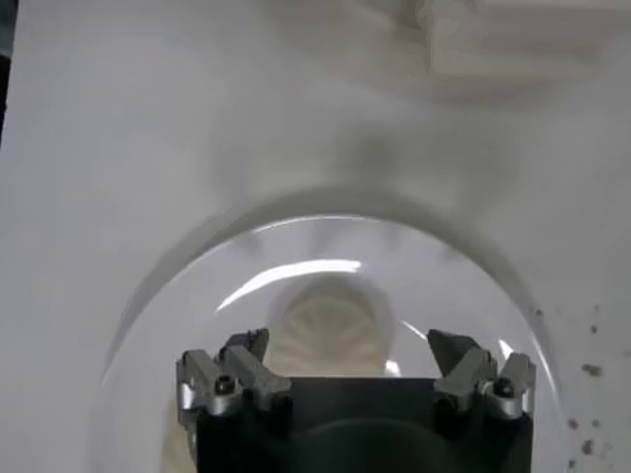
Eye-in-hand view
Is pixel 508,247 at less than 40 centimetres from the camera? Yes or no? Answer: Yes.
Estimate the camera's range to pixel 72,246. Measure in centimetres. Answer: 30.4 centimetres.
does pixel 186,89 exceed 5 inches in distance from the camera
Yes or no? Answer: Yes.
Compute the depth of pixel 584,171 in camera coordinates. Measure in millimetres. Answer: 318 millimetres.
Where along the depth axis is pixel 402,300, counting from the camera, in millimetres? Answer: 294 millimetres.
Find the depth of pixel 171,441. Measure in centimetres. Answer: 28.6 centimetres.
